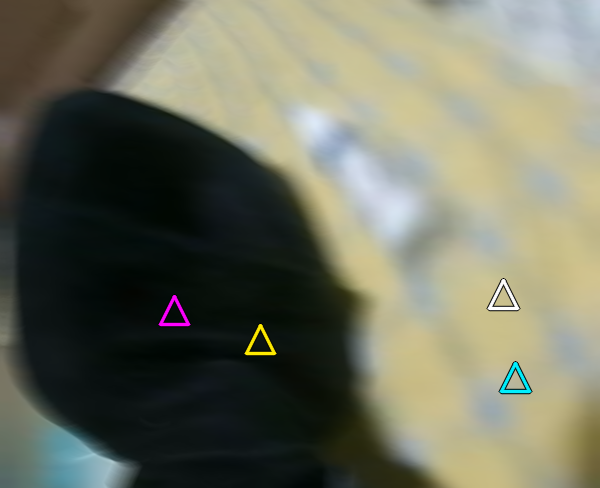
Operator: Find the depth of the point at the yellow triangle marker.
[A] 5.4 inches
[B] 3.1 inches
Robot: A
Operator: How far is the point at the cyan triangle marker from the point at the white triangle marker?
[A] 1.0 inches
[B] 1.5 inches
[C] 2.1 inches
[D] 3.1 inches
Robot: A
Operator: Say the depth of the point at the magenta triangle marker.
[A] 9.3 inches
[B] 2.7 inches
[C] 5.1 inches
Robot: C
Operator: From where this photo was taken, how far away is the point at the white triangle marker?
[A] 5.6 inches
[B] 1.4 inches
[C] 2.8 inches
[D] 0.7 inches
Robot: A
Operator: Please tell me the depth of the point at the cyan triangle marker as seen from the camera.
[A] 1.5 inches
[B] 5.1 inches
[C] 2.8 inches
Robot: B
